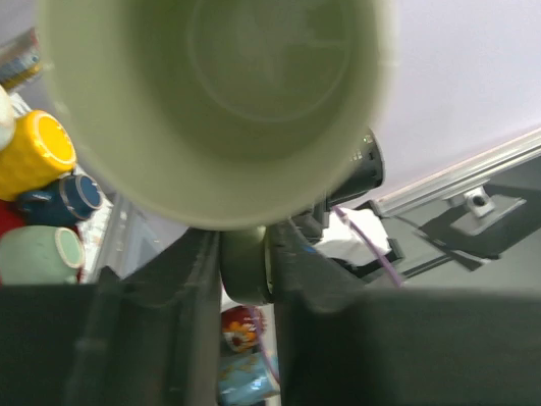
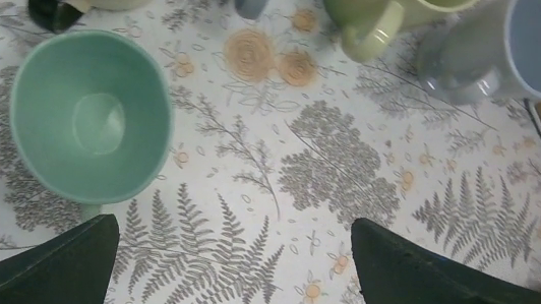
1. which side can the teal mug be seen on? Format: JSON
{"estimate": "left"}
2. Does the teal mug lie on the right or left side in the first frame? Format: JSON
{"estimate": "left"}
